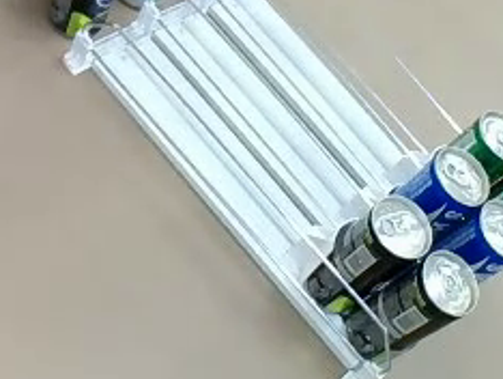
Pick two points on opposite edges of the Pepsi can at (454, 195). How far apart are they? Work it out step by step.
Actual size ≈ 5.5 cm
Endpoints: (425, 167), (474, 215)
Size in the image = √((474 - 425)² + (215 - 167)²) = 69 px
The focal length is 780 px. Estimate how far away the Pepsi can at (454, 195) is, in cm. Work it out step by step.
Distance = focal length × actual size / size in the image = 780 × 5.5 / 69 = 62.2 cm
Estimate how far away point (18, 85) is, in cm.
60.8
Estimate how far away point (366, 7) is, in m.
0.84
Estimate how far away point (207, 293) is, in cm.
61.7
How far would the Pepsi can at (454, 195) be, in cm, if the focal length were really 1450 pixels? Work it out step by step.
Distance = focal length × actual size / size in the image = 1450 × 5.5 / 69 = 115.6 cm
